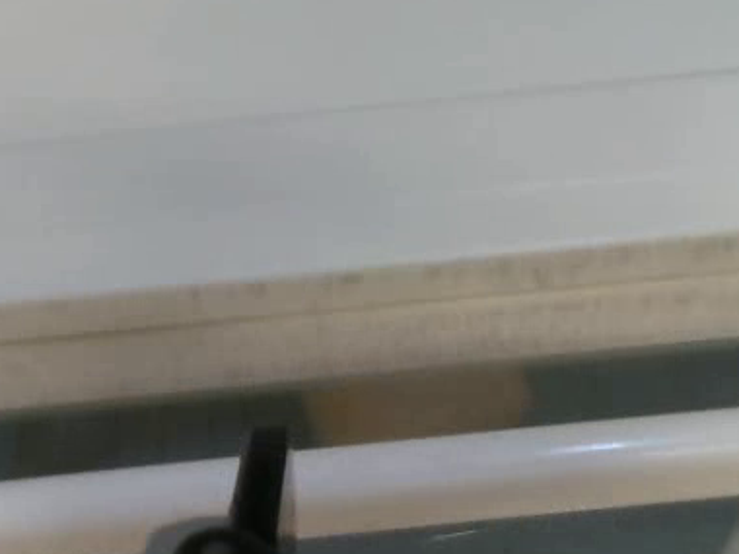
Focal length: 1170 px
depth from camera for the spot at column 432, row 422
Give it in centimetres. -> 35.4
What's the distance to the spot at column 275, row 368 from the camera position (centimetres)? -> 32.6
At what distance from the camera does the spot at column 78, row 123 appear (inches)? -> 12.9
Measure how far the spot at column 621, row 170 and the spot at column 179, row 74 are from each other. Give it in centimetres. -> 12.7
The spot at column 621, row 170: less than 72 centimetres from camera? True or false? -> true
